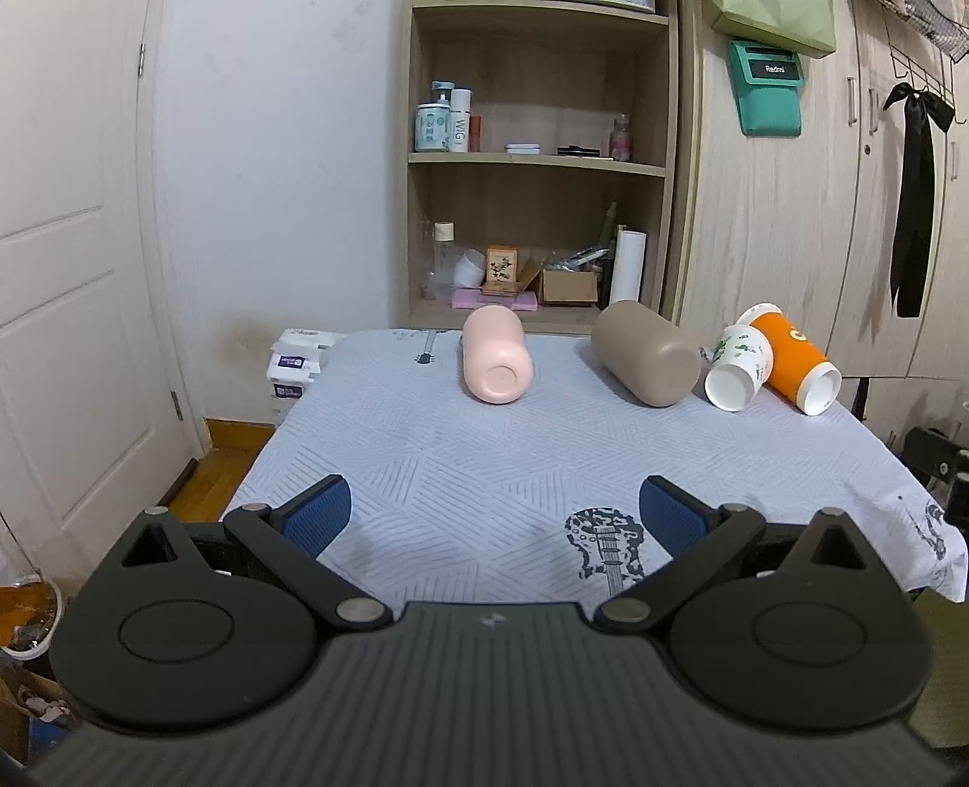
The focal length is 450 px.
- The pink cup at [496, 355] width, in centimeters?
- 5.8cm wide.
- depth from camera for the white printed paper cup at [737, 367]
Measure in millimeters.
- The white printed paper cup at [737, 367] sits about 382mm away.
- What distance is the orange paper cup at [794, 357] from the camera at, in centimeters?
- Estimated at 40.7cm.
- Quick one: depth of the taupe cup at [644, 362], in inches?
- Close to 15.1in.
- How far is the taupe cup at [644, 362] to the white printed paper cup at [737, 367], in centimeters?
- About 9.8cm.
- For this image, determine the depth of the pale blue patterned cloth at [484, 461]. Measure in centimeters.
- Maybe 32.6cm.
